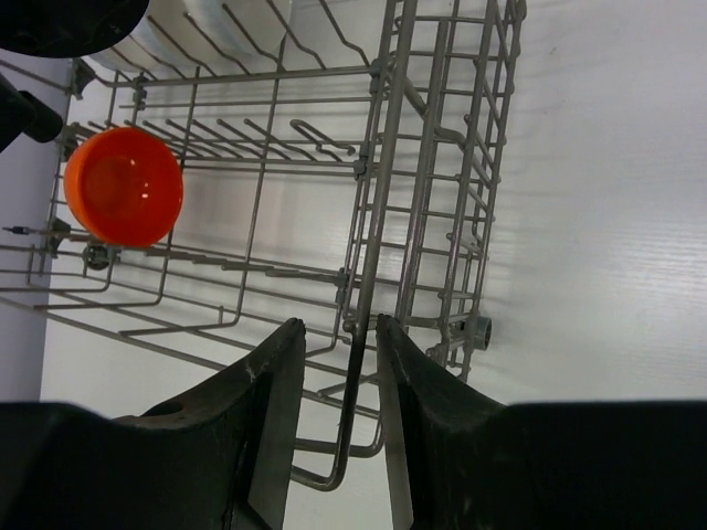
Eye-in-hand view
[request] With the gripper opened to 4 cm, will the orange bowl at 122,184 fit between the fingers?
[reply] no
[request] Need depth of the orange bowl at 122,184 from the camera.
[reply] 42.6 cm
